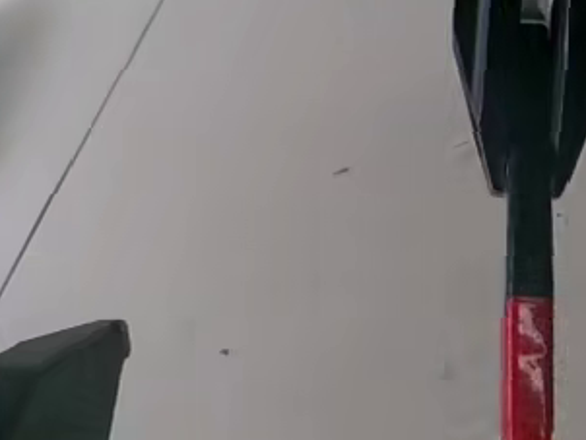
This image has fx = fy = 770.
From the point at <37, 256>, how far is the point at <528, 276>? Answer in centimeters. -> It's about 24.3 centimeters.
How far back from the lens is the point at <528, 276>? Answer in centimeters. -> Approximately 14.6 centimeters.
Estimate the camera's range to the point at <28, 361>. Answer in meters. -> I'd estimate 0.079 meters.
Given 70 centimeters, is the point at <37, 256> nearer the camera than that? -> yes
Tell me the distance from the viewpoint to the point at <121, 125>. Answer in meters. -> About 0.379 meters.
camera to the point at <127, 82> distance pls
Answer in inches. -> It's roughly 15.9 inches from the lens.
